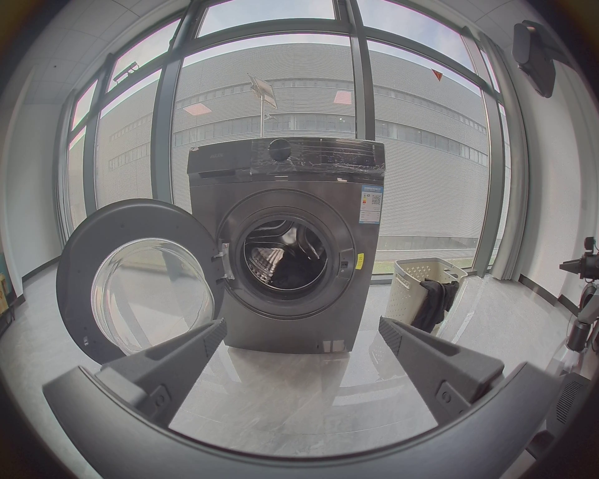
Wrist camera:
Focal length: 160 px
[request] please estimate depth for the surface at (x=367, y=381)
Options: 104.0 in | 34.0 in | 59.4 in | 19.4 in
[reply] 19.4 in
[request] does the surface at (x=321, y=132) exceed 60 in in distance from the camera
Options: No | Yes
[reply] No
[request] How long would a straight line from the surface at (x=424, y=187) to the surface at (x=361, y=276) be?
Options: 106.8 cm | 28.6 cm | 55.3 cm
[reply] 106.8 cm
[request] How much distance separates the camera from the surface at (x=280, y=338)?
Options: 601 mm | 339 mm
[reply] 601 mm
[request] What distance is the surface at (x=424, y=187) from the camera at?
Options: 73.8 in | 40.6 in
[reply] 40.6 in
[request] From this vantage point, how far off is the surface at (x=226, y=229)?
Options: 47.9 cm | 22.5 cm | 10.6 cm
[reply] 47.9 cm
